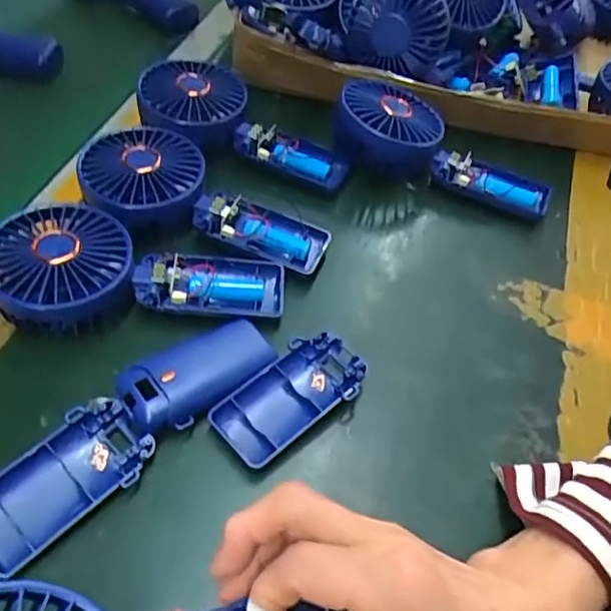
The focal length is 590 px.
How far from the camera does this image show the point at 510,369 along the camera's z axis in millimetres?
382

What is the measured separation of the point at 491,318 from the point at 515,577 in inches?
7.54

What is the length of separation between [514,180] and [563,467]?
241 mm

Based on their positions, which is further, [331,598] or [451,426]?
[451,426]

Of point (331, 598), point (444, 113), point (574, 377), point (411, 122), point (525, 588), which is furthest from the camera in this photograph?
point (444, 113)

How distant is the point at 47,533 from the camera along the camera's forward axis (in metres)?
0.29

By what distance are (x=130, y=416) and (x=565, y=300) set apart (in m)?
0.30

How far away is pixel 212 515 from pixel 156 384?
0.253 ft

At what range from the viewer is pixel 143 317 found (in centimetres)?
38.6

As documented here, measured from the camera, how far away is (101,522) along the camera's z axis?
0.30m

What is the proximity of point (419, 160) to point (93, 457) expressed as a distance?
1.044ft

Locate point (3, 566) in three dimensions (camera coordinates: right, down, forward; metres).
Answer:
(-0.144, 0.125, 0.281)

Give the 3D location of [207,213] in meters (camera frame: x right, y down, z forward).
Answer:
(-0.069, -0.065, 0.417)

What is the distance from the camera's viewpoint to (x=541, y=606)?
0.771ft

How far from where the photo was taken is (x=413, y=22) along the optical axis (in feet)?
1.63

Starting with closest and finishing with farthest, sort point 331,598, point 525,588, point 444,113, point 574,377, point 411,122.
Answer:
point 331,598
point 525,588
point 574,377
point 411,122
point 444,113

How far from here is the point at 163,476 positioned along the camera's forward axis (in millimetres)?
319

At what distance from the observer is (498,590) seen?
0.23 m

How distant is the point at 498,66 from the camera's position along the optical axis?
56.2cm

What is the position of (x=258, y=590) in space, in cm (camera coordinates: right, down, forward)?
(-1.8, 10.8, 22.3)

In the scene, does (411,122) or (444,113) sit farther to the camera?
(444,113)

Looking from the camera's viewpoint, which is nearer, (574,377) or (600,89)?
(574,377)

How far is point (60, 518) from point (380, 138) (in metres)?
0.33
